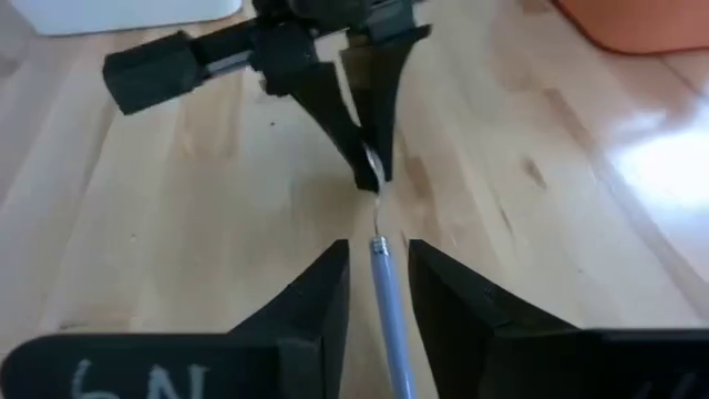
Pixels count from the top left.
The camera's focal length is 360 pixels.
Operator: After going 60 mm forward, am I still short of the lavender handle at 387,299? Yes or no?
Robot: no
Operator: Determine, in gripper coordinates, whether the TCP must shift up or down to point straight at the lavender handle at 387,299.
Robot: down
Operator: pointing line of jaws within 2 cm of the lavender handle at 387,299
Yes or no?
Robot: no
